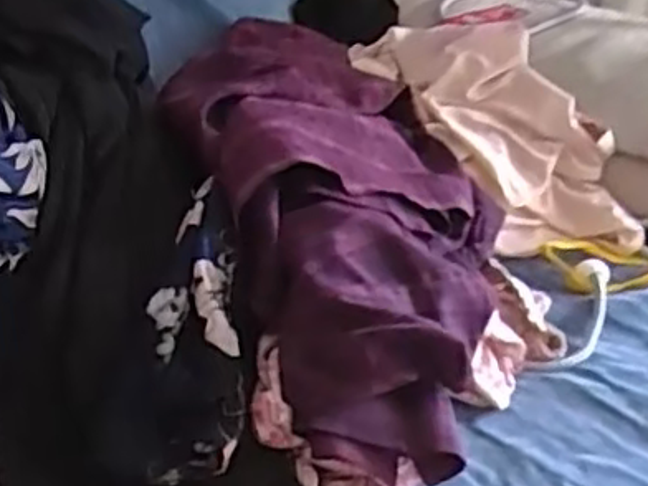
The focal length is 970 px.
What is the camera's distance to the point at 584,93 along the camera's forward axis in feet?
3.15

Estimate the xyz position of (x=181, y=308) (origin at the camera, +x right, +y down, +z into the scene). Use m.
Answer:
(-0.083, 0.038, 0.561)

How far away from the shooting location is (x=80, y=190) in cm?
60.8

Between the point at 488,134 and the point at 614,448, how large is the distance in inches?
13.73

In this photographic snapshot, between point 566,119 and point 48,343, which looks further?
point 566,119

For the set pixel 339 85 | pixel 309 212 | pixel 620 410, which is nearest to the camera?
pixel 309 212

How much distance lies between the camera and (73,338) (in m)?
0.56

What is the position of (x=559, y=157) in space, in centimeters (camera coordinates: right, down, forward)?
(21.6, -7.8, 90.3)

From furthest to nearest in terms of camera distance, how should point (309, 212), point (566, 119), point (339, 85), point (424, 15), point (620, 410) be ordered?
point (424, 15), point (566, 119), point (339, 85), point (620, 410), point (309, 212)

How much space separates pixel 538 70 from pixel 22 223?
1.947ft

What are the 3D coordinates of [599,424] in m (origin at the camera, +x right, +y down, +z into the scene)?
(0.190, 0.125, 0.681)

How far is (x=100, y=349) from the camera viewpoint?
1.806 ft

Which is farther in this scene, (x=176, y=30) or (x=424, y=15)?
(x=424, y=15)

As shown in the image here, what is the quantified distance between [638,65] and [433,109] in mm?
234

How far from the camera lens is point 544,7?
110.2cm

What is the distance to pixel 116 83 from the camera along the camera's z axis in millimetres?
673

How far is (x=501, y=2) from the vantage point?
1119 millimetres

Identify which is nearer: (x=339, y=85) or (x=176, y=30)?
(x=339, y=85)

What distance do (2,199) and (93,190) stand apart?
0.07m

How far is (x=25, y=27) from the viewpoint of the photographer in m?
0.63

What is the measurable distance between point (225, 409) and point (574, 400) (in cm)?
28.9

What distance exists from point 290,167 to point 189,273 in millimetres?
92

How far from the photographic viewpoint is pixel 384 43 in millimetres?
996
